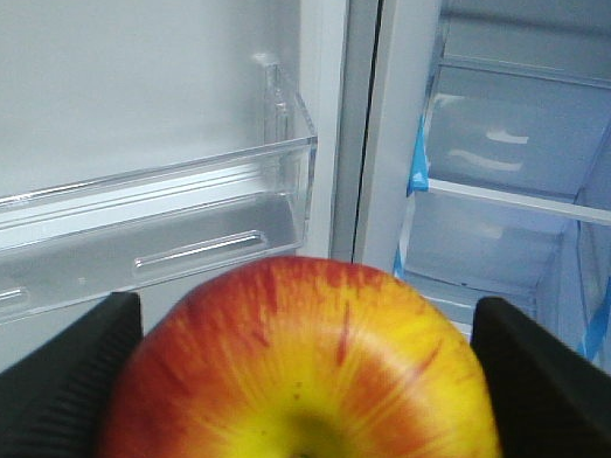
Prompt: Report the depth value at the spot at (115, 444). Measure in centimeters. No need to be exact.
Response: Looks like 9 centimeters.

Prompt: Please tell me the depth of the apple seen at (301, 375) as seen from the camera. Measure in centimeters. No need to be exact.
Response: The camera is 9 centimeters from the apple seen at (301, 375).

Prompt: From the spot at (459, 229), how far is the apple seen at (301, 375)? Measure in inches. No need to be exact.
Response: Estimated: 43 inches.

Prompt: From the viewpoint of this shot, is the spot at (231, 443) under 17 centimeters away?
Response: Yes

